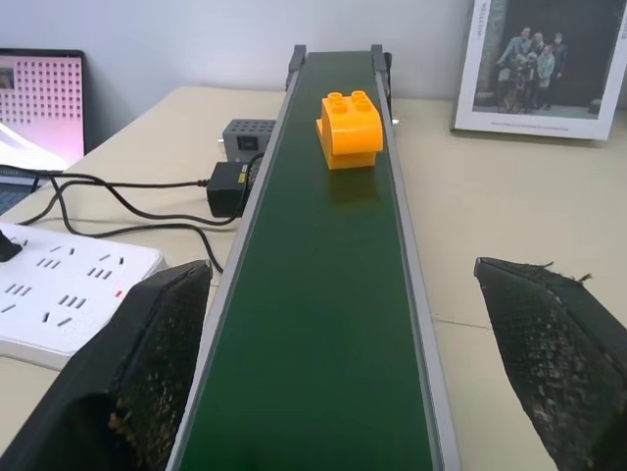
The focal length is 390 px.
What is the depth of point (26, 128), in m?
0.77
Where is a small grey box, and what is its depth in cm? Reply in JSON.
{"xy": [244, 132], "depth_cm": 43.0}
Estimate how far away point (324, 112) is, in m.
0.28
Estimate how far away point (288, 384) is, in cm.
14.9
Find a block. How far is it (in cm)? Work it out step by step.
Position in the image: (350, 129)
Endpoints: (347, 95), (353, 168)
Size in the image = sqrt((353 - 347)^2 + (168 - 95)^2) = 73 px
Physical size ≈ 5.3 cm
Distance = focal length * physical size / size in the image = 390 * 5.3 / 73 = 28.3 cm
